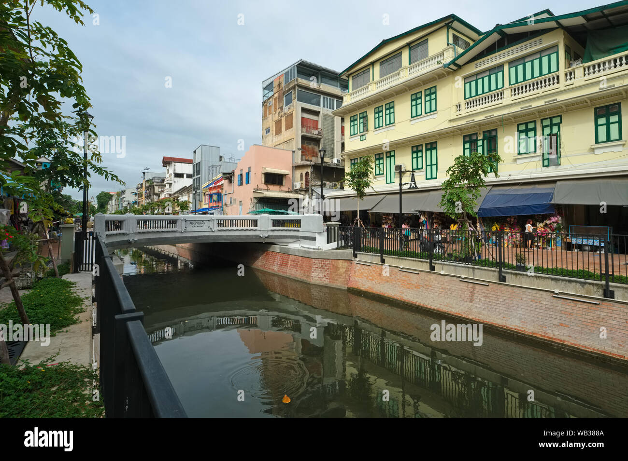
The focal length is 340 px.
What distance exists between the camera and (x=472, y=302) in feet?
40.2

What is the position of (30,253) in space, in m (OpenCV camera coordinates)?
(-4.79, 0.39, 5.75)

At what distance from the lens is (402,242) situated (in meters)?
15.4

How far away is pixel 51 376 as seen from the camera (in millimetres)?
4391

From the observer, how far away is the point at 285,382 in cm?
834

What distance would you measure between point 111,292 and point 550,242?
1260cm

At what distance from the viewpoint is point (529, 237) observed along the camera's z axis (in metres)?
11.7

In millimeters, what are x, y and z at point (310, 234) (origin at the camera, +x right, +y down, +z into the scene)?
(-221, 221, 20766)

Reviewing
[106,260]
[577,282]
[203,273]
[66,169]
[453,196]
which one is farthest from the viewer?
[203,273]

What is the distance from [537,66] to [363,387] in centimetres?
1829

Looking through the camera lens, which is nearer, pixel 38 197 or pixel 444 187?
pixel 38 197

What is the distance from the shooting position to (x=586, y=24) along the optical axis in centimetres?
1639

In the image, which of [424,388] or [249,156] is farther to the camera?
[249,156]

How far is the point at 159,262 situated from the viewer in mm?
31344

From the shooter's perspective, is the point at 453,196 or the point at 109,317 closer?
the point at 109,317

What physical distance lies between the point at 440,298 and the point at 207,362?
8.84 meters

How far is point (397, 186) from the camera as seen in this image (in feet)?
77.4

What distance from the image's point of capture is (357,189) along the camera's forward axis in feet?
67.1

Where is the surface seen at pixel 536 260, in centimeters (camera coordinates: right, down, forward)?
(793, 106, 1214)

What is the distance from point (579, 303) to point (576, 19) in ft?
47.5

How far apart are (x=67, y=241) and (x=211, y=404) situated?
1324cm

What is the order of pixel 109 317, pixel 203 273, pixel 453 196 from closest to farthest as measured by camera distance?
pixel 109 317, pixel 453 196, pixel 203 273

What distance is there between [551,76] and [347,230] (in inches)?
497
